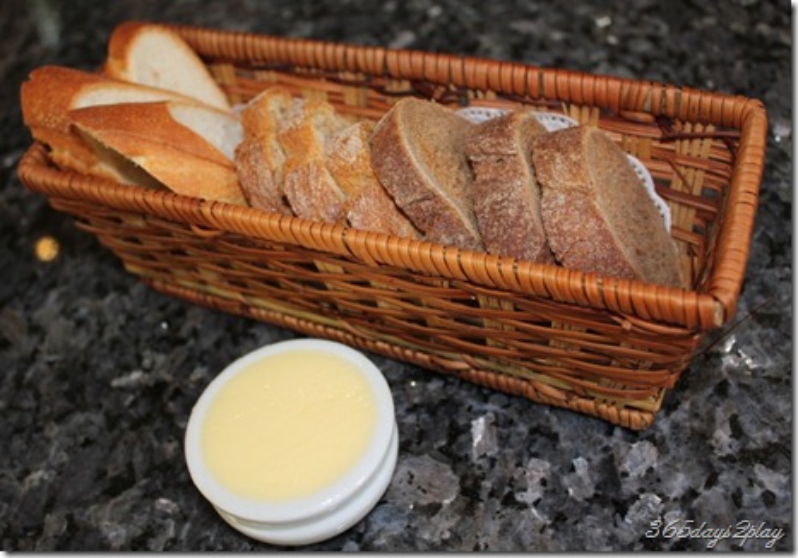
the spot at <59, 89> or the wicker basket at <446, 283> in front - the wicker basket at <446, 283>
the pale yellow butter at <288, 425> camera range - 46.0 centimeters
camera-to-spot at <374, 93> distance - 55.4 centimeters
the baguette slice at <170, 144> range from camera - 51.0 centimeters
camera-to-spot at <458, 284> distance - 44.9 centimeters
